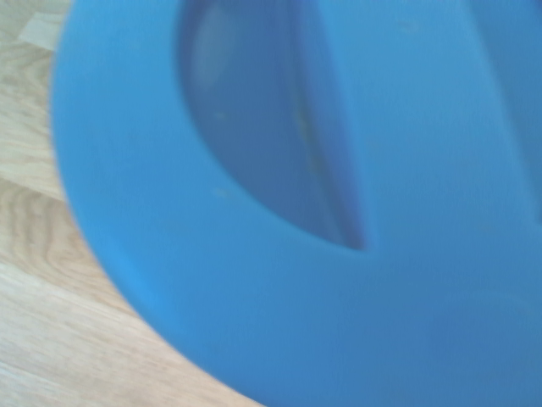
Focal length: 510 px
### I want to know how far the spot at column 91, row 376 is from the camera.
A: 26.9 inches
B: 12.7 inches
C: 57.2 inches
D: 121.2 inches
B

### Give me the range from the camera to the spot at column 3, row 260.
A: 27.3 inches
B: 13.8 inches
B

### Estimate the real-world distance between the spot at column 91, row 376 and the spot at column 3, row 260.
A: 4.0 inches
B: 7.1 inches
A

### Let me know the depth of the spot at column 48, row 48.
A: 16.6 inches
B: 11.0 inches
A

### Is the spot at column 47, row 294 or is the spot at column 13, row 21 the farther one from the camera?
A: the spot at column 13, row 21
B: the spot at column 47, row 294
A

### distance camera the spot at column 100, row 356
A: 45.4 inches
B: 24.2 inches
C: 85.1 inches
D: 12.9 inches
D

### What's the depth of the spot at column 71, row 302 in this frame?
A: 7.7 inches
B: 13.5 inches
B

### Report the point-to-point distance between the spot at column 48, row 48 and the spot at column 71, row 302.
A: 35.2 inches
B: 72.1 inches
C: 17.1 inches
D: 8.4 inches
D

